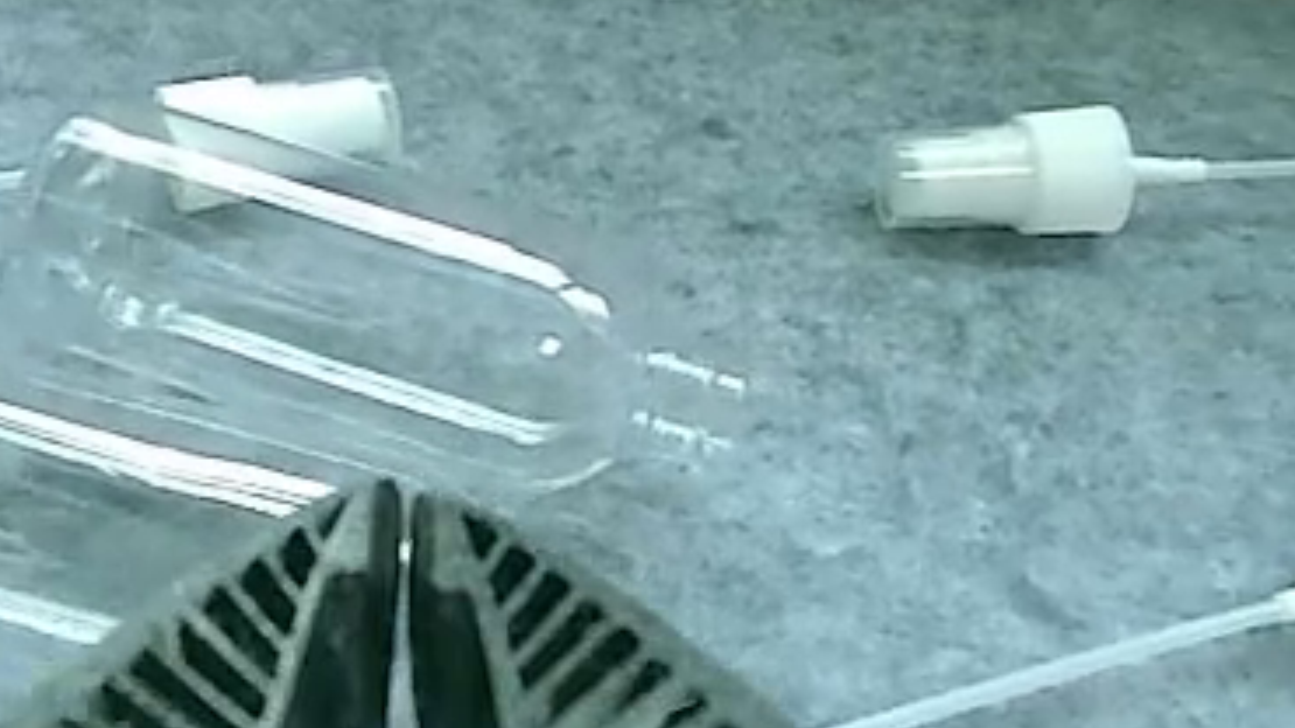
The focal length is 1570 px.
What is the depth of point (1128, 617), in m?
0.227
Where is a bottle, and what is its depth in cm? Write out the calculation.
Pixel: (320, 302)
Edge pixels: (29, 198), (726, 441)
Apparent span = sqrt((726 - 29)**2 + (441 - 198)**2) = 738 px
True span ~ 13.0 cm
Distance from the camera = focal length * true span / apparent span = 1570 * 13.0 / 738 = 27.7 cm
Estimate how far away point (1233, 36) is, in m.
0.330
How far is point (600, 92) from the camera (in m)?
0.309
